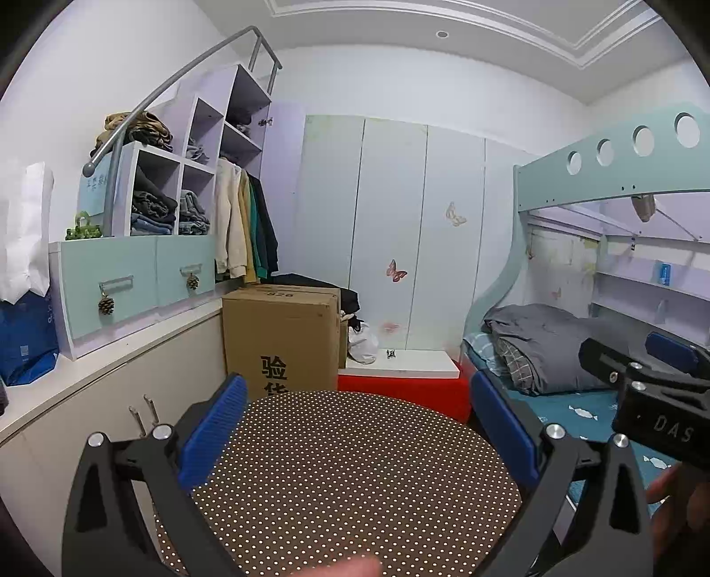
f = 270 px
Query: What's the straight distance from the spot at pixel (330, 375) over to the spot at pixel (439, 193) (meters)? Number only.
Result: 1.2
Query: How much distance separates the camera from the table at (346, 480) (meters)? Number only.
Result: 0.4
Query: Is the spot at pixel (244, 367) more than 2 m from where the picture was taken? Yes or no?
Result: no
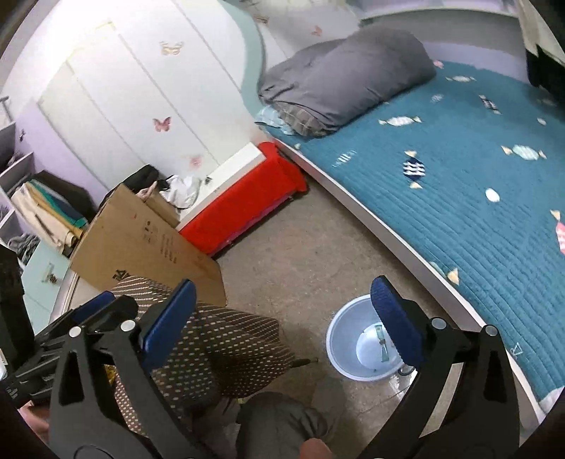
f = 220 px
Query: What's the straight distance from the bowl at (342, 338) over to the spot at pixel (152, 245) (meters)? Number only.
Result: 0.9
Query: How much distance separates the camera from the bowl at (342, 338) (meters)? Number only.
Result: 0.6
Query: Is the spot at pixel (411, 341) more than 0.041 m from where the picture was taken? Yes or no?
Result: yes
